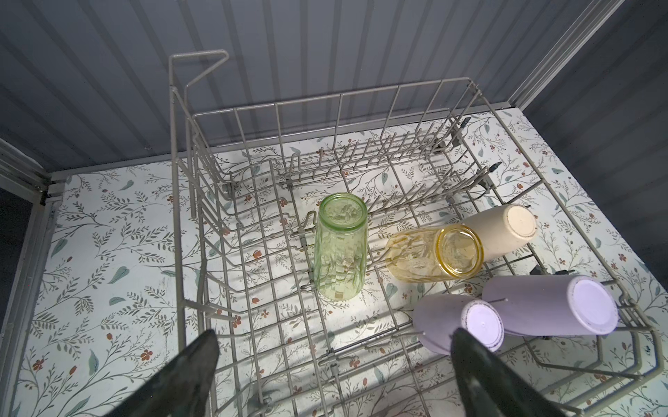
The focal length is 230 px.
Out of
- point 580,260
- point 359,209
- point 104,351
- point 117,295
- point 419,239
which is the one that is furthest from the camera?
point 580,260

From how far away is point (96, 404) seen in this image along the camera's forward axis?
12.44 inches

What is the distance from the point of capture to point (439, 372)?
37.3 centimetres

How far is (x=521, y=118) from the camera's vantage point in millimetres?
664

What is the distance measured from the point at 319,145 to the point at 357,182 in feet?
0.42

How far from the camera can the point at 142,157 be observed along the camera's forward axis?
48.7cm

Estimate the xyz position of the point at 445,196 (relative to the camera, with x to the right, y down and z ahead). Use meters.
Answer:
(0.244, -0.024, 0.513)

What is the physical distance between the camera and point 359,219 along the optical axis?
0.28 metres

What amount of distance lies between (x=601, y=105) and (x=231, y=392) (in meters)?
0.93

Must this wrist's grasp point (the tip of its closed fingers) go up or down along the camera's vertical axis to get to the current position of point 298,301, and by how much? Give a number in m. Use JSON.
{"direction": "down", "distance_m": 0.096}

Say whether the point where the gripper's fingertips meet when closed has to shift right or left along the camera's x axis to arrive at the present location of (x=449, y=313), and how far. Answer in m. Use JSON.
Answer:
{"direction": "right", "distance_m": 0.144}

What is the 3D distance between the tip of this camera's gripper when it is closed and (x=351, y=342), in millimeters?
324

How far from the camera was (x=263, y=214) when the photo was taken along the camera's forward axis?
460 mm

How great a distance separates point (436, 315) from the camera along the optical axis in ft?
1.02

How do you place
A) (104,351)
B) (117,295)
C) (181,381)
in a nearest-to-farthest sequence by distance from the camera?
1. (181,381)
2. (104,351)
3. (117,295)

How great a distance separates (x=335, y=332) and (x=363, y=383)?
79 millimetres

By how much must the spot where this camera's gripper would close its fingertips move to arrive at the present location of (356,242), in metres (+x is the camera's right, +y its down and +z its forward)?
(0.028, -0.012, 0.193)

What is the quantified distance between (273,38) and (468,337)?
0.46m

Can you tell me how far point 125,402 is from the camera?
0.06 meters

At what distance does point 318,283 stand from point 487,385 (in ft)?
0.98

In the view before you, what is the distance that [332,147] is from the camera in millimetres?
519

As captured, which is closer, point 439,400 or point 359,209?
point 359,209

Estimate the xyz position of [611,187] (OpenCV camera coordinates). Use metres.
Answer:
(0.664, -0.047, 0.558)

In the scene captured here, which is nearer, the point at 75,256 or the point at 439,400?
the point at 439,400

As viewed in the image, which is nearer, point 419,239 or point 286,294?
point 419,239

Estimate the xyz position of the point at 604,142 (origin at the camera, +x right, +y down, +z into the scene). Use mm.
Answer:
(642, -148, 554)

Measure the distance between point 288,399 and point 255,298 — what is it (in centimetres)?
14.5
